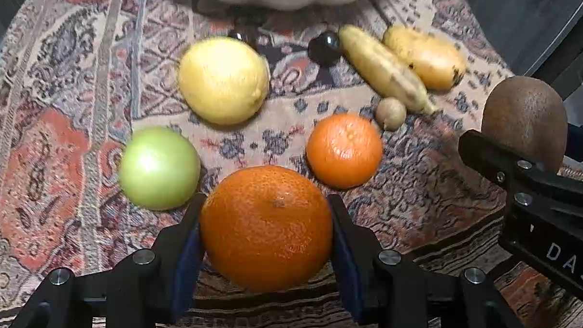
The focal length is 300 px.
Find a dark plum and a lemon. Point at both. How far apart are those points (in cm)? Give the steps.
Dark plum: pixel (323, 48), depth ≈ 22.5 cm
Lemon: pixel (224, 80), depth ≈ 17.2 cm
Offset in the image plane ≈ 7.8 cm
Depth offset = 22.5 − 17.2 = 5.3 cm
Total distance = √(offset in the image plane² + depth offset²) = √(7.8² + 5.3²) = 9.4 cm
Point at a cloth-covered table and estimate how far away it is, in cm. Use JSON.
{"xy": [52, 136], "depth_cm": 19.5}
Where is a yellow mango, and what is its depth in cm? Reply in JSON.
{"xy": [427, 56], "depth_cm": 20.6}
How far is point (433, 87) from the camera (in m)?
0.22
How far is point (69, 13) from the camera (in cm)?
26.8
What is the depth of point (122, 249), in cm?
15.9
